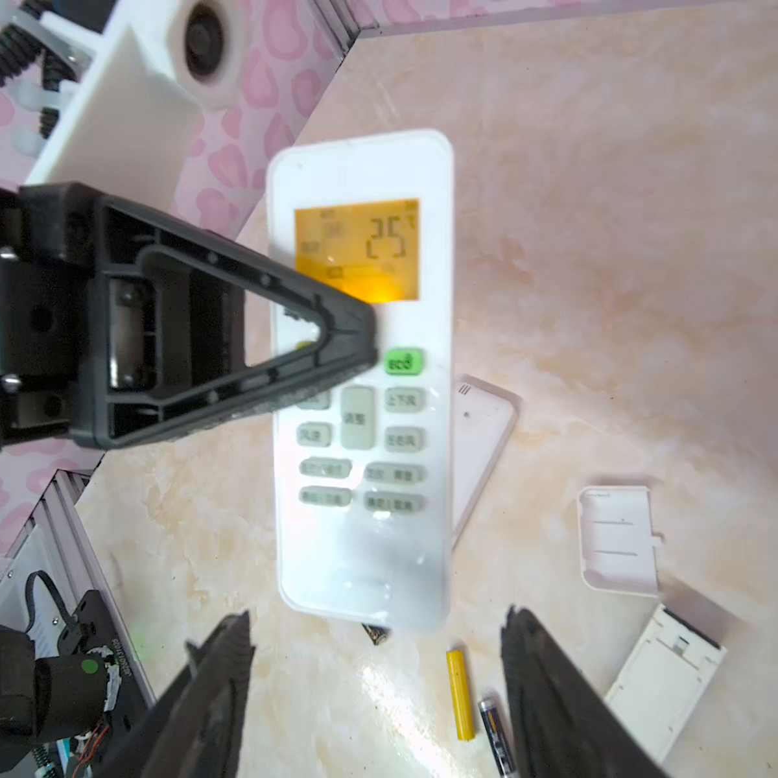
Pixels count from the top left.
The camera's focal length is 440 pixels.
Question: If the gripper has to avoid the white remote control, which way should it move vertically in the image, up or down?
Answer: Down.

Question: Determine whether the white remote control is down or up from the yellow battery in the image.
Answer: Up.

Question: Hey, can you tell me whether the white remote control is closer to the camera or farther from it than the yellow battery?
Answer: Closer.

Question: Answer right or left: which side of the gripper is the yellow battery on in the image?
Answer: Right.

